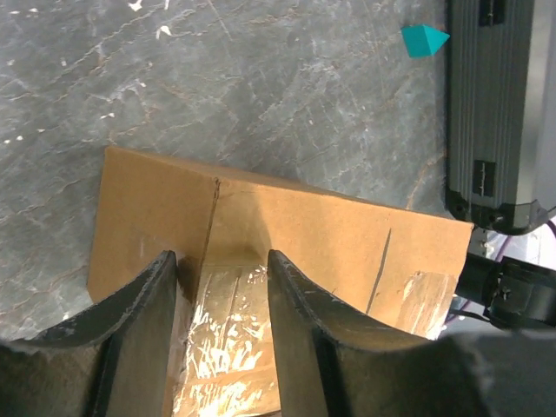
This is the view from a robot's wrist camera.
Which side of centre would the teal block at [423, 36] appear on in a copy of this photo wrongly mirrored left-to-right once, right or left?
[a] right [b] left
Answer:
b
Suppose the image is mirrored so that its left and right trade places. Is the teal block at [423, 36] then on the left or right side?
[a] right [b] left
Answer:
b
